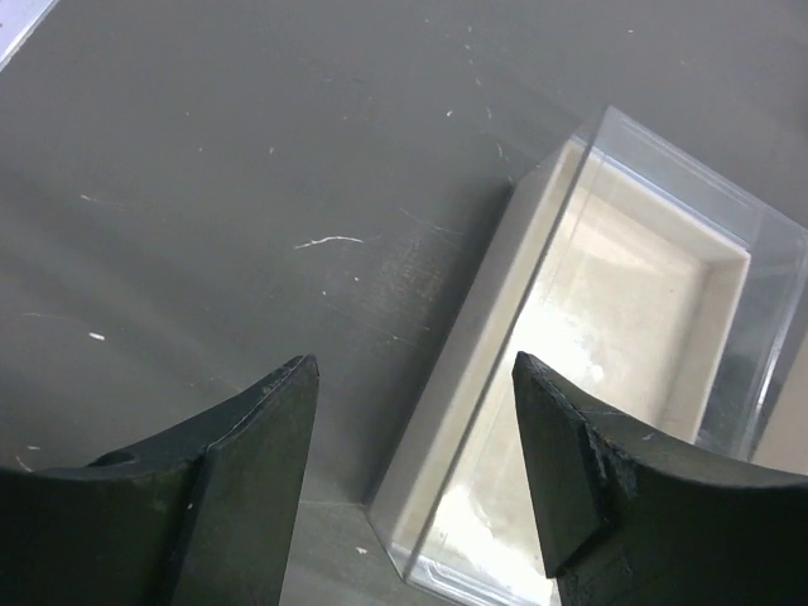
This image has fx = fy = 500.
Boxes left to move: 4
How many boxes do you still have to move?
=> 4 boxes
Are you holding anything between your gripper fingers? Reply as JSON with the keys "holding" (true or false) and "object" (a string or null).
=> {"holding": false, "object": null}
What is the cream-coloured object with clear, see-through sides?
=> It is an empty-looking rectangular box or tray with clear plastic around it.
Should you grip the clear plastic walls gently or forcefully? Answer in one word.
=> Gently
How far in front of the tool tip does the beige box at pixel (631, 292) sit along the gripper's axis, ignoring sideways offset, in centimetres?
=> 11 centimetres
